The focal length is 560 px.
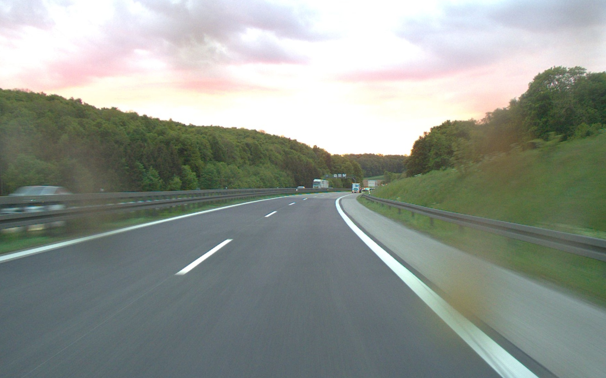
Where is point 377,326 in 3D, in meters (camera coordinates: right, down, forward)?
(0.83, 1.45, 6.16)

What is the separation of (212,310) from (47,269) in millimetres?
4622

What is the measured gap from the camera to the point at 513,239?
11.9 metres

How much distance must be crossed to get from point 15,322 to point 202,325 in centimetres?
204

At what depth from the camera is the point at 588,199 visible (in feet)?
50.7

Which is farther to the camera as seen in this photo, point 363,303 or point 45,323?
point 363,303

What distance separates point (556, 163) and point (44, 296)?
859 inches

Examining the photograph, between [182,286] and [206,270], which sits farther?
[206,270]

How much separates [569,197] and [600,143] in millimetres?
7346

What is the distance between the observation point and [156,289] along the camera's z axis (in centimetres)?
823

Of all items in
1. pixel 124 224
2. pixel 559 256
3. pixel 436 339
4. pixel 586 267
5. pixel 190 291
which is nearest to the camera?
pixel 436 339

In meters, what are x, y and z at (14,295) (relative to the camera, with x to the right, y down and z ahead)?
(-3.97, 1.40, 7.80)

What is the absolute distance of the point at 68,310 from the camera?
6.85 metres

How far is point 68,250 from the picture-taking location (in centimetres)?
1284

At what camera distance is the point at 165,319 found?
6.41 metres

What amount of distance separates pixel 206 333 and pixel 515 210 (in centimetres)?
1666

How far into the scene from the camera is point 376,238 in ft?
55.4

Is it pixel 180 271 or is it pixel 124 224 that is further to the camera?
pixel 124 224

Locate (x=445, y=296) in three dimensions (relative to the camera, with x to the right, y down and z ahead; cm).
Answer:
(201, 146, 787)

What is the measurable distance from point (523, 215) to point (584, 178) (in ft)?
7.62

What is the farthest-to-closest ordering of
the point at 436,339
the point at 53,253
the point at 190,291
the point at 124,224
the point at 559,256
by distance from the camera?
the point at 124,224 → the point at 53,253 → the point at 559,256 → the point at 190,291 → the point at 436,339

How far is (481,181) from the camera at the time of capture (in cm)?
3005

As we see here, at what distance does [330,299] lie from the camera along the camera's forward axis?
25.4ft
